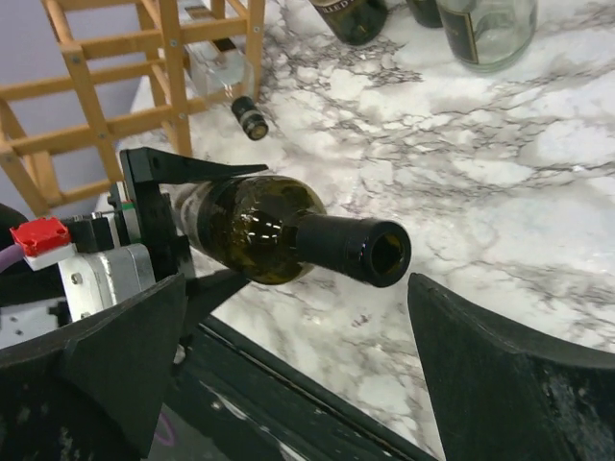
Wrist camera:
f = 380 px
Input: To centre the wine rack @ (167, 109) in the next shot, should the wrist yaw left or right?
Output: Left.
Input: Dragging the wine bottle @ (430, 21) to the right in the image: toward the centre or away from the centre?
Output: Away from the centre.
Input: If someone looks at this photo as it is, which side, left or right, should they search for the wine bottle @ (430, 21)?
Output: Right.
